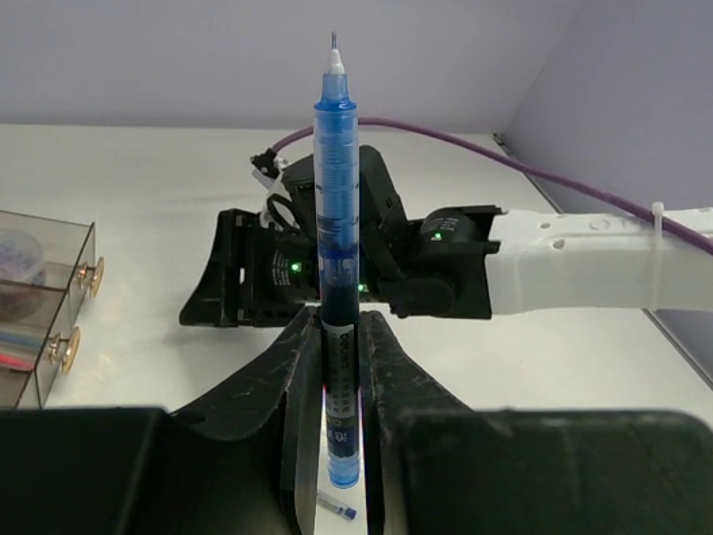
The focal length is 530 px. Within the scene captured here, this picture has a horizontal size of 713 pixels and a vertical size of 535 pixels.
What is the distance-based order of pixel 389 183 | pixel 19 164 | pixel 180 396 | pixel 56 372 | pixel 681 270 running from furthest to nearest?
pixel 19 164 → pixel 180 396 → pixel 56 372 → pixel 389 183 → pixel 681 270

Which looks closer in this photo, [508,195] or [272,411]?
[272,411]

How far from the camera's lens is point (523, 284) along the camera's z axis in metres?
0.34

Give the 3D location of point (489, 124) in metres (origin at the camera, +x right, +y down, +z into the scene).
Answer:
(0.264, -0.283, 1.042)

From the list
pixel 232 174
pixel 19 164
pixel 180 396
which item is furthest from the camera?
pixel 232 174

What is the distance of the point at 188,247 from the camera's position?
0.59m

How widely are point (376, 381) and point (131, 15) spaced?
67.4 cm

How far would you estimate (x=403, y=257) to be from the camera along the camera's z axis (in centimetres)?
37.2

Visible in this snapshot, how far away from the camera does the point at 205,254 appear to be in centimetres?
59.4

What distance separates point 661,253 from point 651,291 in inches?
1.03

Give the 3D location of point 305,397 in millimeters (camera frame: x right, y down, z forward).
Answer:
(-9, 24, 99)

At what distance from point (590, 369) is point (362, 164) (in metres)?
0.48

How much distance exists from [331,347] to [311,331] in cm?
1.1

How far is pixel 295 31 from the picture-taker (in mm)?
723

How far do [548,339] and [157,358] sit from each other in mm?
478

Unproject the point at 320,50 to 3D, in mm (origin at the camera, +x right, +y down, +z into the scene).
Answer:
(-52, -315, 762)

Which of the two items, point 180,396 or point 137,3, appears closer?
point 180,396

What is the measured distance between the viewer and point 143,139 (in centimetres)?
69.1

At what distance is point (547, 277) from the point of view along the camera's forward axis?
33.6cm

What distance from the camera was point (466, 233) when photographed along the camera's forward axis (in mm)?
363

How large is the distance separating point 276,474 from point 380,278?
0.30 m

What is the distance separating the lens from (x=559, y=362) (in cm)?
66.4

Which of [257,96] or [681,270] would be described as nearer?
[681,270]
